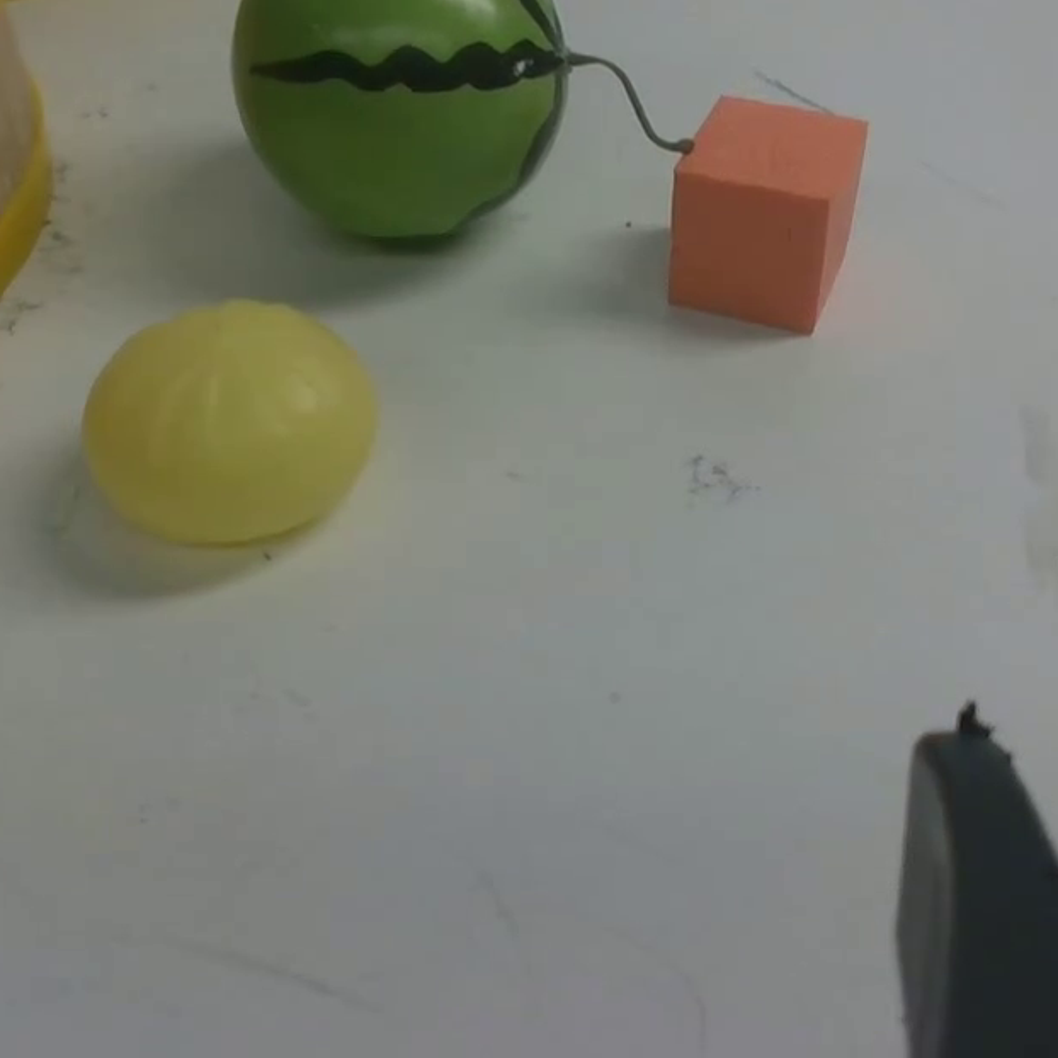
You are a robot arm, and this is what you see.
Q1. Between the watermelon ball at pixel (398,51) and the orange cube at pixel (769,170), which one has the shorter length in reality?
A1. The orange cube.

Q2. To place the watermelon ball at the orange cube at pixel (769,170), which direction across the image would it travel, left or right?
A2. Right.

